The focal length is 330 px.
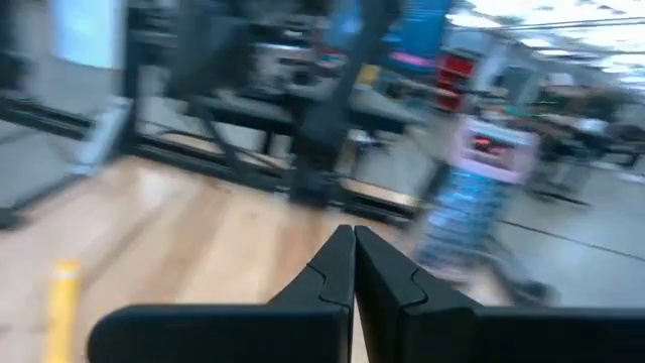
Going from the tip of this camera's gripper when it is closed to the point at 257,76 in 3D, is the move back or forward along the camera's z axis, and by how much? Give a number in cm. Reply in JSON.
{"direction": "forward", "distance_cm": 18.1}

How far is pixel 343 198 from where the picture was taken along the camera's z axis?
2.210 feet

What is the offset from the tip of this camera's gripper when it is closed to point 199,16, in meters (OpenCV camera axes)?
(-0.116, -0.160, 0.167)

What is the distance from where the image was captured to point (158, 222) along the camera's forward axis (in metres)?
0.47

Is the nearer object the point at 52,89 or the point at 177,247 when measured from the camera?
the point at 177,247

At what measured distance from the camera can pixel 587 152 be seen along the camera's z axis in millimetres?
4324

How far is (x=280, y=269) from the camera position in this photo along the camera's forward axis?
45.7 cm

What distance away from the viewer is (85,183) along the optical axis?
505 mm

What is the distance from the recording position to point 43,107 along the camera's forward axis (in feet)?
2.11

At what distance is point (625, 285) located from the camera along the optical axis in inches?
109.61

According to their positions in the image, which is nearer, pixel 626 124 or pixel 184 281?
pixel 184 281

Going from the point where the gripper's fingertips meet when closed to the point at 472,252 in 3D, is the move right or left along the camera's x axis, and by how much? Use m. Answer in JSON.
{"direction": "right", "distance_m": 0.229}

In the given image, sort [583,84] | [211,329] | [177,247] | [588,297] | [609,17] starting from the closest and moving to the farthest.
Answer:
[211,329]
[177,247]
[588,297]
[609,17]
[583,84]

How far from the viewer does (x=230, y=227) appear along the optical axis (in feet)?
1.68

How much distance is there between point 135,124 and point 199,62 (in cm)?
42.5

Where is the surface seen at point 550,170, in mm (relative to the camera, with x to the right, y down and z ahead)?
(3146, -166, 4464)

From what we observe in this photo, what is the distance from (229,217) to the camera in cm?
53.5

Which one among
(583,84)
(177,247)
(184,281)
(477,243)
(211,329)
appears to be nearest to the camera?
(211,329)

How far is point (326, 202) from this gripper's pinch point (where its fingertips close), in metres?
0.54

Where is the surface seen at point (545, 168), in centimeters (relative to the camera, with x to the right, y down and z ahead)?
(309.7, -19.5, 449.5)

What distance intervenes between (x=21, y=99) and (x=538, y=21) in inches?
193.66

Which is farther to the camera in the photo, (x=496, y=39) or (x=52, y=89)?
(x=496, y=39)

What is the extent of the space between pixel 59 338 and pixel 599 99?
18.238ft

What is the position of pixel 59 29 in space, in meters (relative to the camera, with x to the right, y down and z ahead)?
(-2.680, -1.562, 3.298)

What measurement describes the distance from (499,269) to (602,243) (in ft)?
13.23

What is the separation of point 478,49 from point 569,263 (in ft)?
9.17

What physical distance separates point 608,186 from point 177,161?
595.3cm
